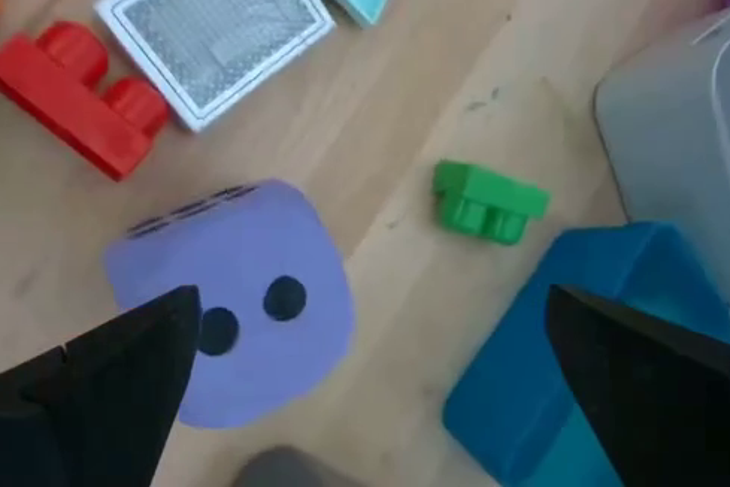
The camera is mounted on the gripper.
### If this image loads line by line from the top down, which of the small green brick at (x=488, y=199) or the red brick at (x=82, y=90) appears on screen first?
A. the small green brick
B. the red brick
B

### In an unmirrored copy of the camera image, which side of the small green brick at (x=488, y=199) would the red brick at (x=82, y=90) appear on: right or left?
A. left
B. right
A

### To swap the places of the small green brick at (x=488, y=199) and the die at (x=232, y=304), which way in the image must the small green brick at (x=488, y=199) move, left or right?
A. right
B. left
B

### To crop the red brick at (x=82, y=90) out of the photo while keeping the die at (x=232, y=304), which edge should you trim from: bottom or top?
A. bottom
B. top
B

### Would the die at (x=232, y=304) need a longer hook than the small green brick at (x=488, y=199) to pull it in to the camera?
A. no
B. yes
A

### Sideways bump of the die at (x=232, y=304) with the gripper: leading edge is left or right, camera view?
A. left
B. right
A

